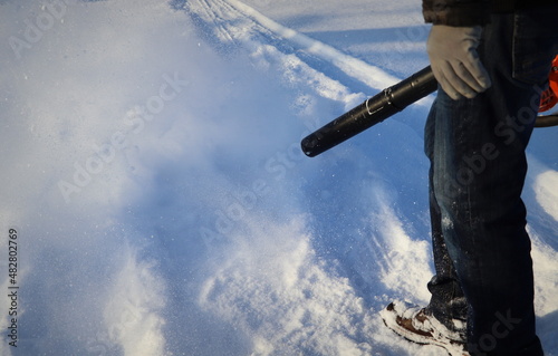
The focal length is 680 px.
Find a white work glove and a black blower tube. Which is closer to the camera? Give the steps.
White work glove: pixel (458, 60), depth ≈ 168.5 cm
Black blower tube: pixel (371, 112), depth ≈ 208.4 cm
Depths: 168.5 < 208.4
Closer to the camera: white work glove
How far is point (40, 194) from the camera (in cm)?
304.3
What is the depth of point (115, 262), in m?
2.612
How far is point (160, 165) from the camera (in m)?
3.106
